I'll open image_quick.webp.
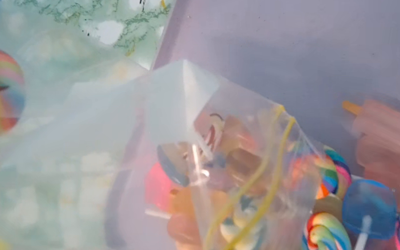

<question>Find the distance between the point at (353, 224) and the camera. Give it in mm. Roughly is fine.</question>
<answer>149</answer>
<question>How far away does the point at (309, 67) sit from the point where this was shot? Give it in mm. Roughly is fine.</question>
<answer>181</answer>
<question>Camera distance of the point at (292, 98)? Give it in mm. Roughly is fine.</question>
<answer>187</answer>
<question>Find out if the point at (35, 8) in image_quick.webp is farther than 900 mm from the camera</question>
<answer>no</answer>
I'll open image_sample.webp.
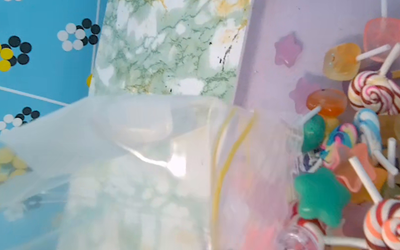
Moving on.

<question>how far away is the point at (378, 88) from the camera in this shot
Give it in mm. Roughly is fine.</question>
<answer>171</answer>
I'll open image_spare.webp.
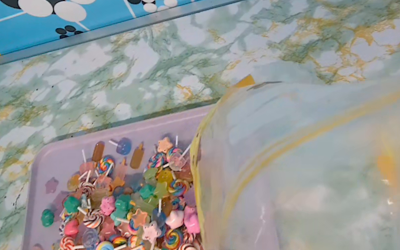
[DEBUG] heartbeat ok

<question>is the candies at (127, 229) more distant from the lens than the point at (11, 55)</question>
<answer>no</answer>
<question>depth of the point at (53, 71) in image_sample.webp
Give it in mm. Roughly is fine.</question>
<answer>582</answer>
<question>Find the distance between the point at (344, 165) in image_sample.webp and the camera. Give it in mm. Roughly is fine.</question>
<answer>159</answer>
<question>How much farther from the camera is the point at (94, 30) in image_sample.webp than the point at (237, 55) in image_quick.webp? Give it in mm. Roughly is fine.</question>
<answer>391</answer>
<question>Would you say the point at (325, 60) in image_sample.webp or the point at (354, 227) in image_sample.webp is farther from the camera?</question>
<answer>point at (325, 60) in image_sample.webp</answer>
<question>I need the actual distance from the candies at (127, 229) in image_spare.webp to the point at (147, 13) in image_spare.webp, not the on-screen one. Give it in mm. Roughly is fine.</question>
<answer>369</answer>
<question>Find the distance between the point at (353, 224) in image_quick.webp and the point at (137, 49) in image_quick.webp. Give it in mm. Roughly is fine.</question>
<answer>200</answer>
